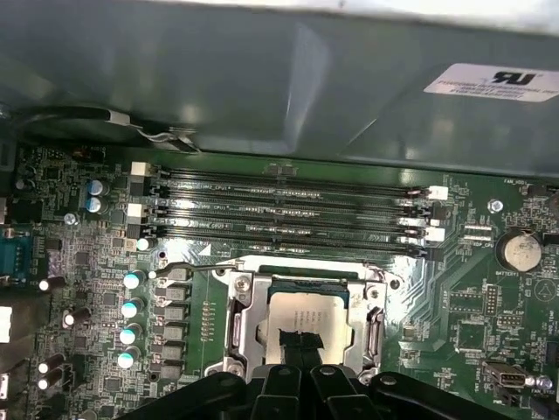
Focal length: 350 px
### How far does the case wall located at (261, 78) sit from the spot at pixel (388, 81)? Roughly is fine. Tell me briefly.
Looks like 33 mm.

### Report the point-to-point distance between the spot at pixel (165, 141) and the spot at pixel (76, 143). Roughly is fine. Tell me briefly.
Around 51 mm.

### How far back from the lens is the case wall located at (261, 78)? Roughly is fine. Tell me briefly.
It's about 93 mm away.

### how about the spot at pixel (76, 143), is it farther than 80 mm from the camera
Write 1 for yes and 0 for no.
1

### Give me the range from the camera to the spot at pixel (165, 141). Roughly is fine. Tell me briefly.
Looks like 177 mm.

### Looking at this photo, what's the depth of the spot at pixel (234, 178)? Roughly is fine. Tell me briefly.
I'd say 187 mm.

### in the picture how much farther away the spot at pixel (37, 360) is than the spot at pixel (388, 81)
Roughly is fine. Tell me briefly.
103 mm, approximately.

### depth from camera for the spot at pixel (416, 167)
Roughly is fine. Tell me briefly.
187 mm, roughly.

